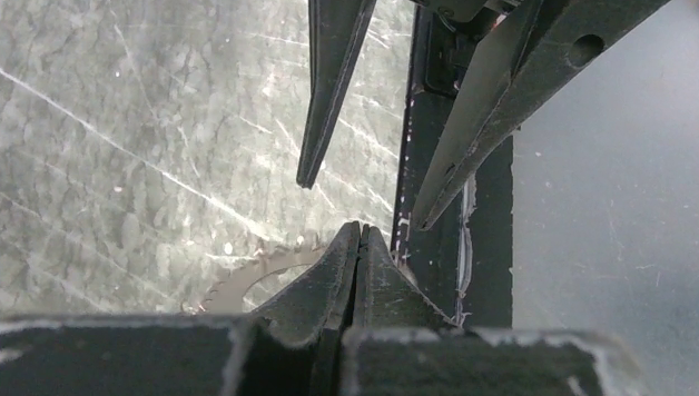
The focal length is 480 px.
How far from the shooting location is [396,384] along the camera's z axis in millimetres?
32

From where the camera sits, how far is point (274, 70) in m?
0.440

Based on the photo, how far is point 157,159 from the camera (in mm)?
393

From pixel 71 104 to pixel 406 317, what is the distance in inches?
15.57

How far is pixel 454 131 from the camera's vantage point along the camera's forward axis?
0.517ft

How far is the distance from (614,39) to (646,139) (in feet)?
1.674

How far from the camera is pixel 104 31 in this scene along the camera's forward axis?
16.17 inches

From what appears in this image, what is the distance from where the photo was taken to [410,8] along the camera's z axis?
501 mm

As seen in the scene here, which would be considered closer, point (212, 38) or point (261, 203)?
point (261, 203)

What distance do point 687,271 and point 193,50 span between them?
21.78 inches

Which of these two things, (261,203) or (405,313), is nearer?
(405,313)

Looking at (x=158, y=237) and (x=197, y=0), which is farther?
(x=197, y=0)

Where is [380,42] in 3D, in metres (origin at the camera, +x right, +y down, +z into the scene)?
(0.032, -0.157, 0.478)

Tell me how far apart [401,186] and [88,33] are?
295mm

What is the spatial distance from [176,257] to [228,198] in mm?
60

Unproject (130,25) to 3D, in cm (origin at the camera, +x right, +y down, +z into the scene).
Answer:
(-18.7, -14.9, 41.8)

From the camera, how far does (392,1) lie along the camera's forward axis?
49.7 centimetres

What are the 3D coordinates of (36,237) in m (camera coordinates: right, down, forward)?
(-0.223, 0.028, 0.358)

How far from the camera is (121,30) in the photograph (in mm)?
414

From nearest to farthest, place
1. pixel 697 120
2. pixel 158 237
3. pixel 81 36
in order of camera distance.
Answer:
pixel 158 237
pixel 81 36
pixel 697 120

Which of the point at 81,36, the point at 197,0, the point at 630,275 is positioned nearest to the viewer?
the point at 81,36

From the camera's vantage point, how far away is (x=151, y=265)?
37.2cm

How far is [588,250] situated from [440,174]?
38.2cm
